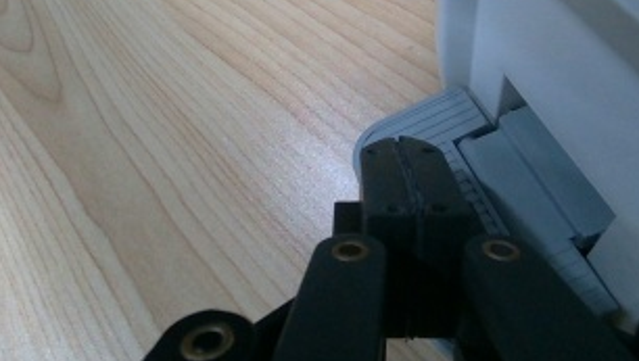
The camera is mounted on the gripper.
The grey pedal @ (531, 174) is at a depth of 92 millimeters.
For the spot at pixel (203, 293) versus the spot at pixel (433, 19), the deeper object is the spot at pixel (433, 19).
Along the camera's viewing axis, the spot at pixel (195, 280) is 127 millimeters out.
Measured from the camera, the farther of the spot at pixel (341, 84) and the spot at pixel (90, 334) is the spot at pixel (341, 84).
The spot at pixel (318, 311) lies at roughly 59 millimeters from the camera.
